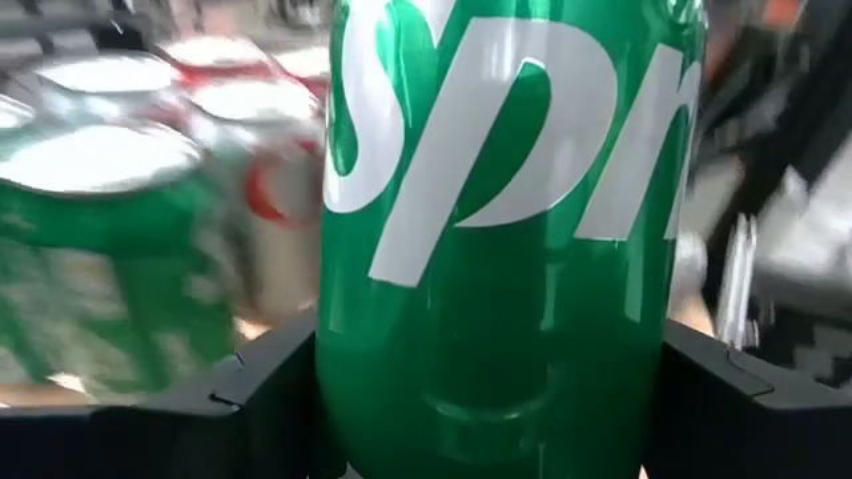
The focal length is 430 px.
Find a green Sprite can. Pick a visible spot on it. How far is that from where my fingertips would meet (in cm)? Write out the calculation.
Where the fingertips would meet: at (468, 318), depth ≈ 11.0 cm
Green Sprite can: at (513, 101), depth ≈ 5.6 cm
Ahead = object depth − fingertip depth = 5.6 − 11.0 = -5.4 cm
Right of the fingertips ≈ 0.1 cm
Down from the fingertips ≈ -3.8 cm
Straight-line distance = √(ahead² + right² + down²) = √((-5.4)² + 0.1² + (-3.8)²) = 6.6 cm
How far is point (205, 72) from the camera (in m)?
0.249
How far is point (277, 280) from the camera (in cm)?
23.2
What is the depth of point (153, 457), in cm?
4.4
